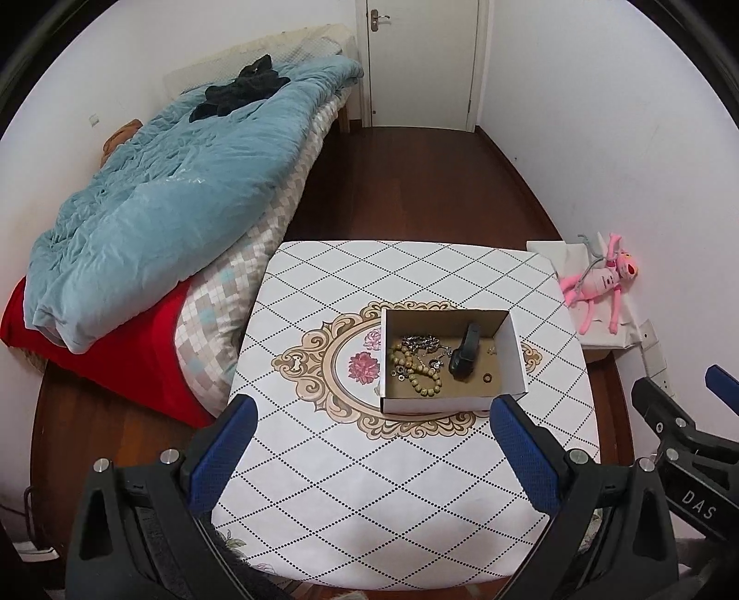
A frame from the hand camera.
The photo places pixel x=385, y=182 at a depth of 142cm.
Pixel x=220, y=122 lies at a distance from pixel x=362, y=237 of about 85cm.
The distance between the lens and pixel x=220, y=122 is 88cm.
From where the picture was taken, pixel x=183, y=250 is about 38cm away.
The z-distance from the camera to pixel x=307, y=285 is 47cm.
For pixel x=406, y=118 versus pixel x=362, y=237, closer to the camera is pixel x=362, y=237.
